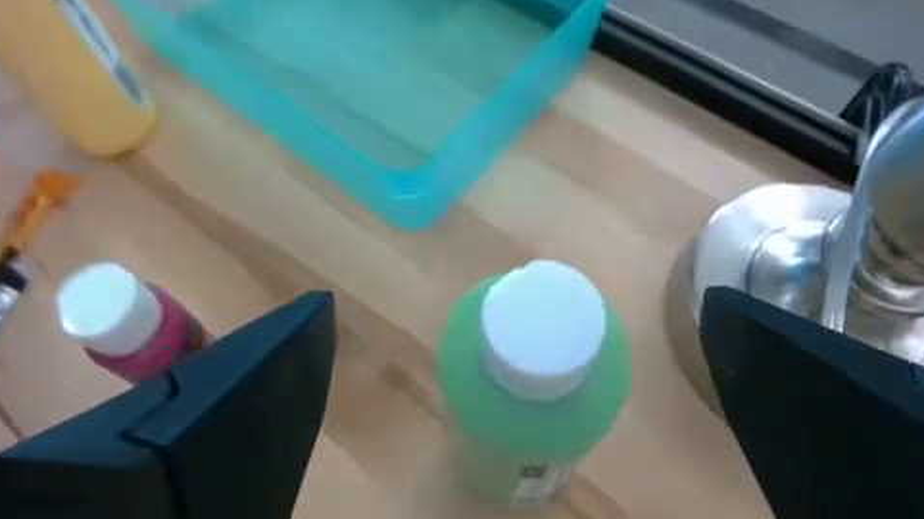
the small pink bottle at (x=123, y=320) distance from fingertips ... 157 millimeters
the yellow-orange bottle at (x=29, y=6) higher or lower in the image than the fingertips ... higher
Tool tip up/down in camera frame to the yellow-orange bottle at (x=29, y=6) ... up
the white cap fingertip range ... 27 millimeters
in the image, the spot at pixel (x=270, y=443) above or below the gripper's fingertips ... below
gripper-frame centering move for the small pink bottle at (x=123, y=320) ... left: 125 millimeters, then down: 48 millimeters
